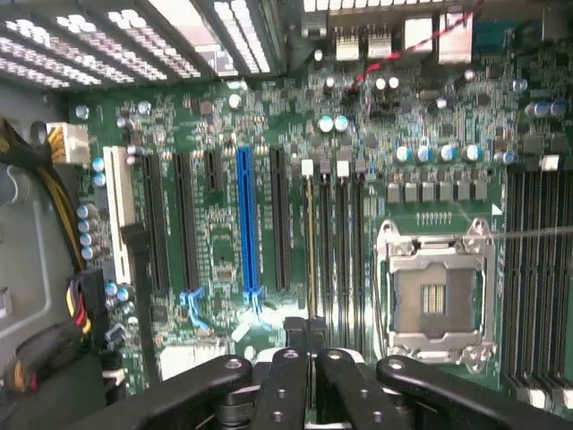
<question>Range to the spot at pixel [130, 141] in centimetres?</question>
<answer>22.9</answer>
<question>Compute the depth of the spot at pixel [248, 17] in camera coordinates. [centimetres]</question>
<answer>13.6</answer>
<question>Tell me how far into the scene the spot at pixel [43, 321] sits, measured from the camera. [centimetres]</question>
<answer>21.3</answer>
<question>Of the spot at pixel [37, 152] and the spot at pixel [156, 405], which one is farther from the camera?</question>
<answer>spot at pixel [37, 152]</answer>
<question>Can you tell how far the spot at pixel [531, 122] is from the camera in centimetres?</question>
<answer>21.3</answer>
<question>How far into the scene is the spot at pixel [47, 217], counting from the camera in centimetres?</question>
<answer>22.0</answer>
